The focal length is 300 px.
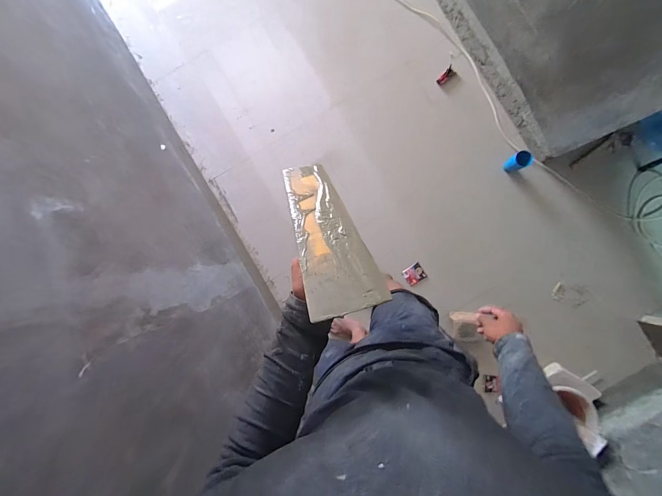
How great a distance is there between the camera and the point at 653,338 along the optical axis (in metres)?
1.407

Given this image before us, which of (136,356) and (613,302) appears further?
(613,302)

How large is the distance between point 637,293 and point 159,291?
2.048m

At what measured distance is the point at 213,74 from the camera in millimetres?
1512

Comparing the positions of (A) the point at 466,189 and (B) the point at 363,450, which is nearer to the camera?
(B) the point at 363,450

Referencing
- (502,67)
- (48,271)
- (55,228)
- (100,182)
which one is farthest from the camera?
(502,67)

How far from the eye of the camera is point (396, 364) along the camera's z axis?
1.731 ft

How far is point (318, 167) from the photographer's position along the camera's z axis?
55.1cm

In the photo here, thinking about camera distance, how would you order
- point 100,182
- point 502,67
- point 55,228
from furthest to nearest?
point 502,67 > point 100,182 > point 55,228

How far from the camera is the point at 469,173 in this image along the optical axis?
64.06 inches

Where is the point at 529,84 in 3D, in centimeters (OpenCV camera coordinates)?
(84.7, -69.7, 125.9)

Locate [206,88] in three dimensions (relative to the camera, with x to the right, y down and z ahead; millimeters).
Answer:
(-628, -807, 1498)

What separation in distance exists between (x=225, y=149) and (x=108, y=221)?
972 mm

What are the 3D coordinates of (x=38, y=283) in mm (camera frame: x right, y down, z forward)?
(-427, 53, 433)

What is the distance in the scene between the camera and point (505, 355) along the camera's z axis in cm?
57.3

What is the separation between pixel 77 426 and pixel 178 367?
0.742 ft

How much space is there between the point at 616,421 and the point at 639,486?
0.270 m

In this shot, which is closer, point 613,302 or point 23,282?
point 23,282

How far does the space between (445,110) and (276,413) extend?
1.651m

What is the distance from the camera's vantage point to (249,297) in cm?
115.4

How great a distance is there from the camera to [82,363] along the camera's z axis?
41.8cm

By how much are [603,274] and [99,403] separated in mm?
1953

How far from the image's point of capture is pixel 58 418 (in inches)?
13.83
